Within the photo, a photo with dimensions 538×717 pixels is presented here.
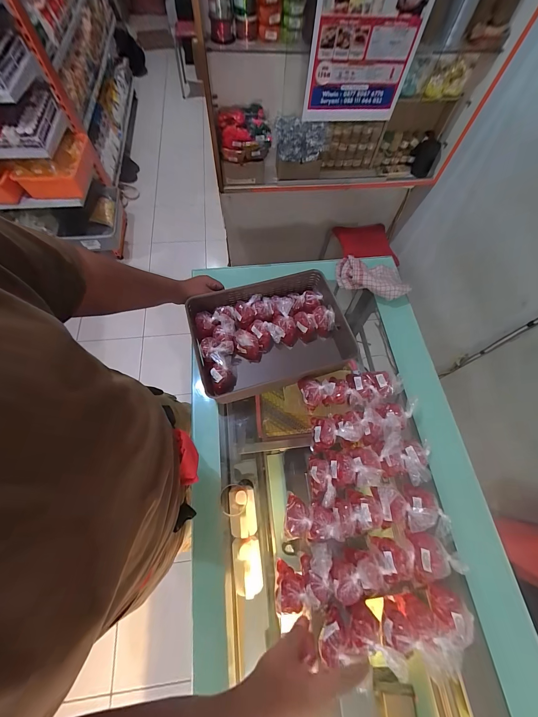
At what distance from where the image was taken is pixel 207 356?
2.005 ft

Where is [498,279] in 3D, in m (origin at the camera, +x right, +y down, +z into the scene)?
(1.069, -0.368, 1.255)

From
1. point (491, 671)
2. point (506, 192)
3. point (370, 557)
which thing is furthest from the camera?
point (506, 192)

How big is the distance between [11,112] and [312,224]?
55.36 inches

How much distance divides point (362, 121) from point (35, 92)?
157.3 centimetres

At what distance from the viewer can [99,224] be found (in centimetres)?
164.6

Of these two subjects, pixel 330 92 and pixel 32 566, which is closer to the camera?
pixel 32 566

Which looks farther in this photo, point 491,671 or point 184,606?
point 184,606

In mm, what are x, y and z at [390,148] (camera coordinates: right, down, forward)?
(506, -875, 1120)

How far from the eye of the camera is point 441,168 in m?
1.171

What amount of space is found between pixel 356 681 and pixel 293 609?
111mm

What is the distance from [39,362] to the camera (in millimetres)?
228

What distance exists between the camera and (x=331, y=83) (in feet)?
2.895

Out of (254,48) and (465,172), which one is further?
(465,172)

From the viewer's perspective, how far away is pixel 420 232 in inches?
54.93

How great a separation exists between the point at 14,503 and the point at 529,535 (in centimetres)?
128.0

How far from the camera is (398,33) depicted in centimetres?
76.4

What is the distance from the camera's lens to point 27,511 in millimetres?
193

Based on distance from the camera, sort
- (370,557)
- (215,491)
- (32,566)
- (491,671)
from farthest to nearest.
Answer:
(491,671) > (215,491) > (370,557) > (32,566)

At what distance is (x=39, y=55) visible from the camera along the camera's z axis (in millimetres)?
1225

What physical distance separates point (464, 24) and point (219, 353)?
125.0 centimetres

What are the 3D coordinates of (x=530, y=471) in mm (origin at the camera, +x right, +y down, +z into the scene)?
(823, 358, 848)

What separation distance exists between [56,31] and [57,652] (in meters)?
2.506
